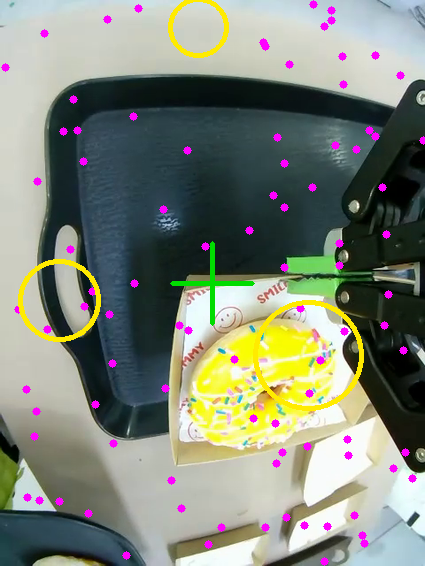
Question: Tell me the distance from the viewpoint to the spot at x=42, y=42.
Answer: 174 millimetres.

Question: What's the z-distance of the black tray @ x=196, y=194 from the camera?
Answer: The black tray @ x=196, y=194 sits about 243 millimetres away.

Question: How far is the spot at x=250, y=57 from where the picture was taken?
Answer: Approximately 227 millimetres.

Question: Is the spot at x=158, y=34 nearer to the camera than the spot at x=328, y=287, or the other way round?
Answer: The spot at x=328, y=287 is nearer the lens.

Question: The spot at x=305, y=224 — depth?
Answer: Maybe 279 millimetres.

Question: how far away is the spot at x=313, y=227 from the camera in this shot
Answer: 282 millimetres from the camera.

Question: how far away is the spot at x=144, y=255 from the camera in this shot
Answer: The camera is 243 millimetres from the spot at x=144, y=255.

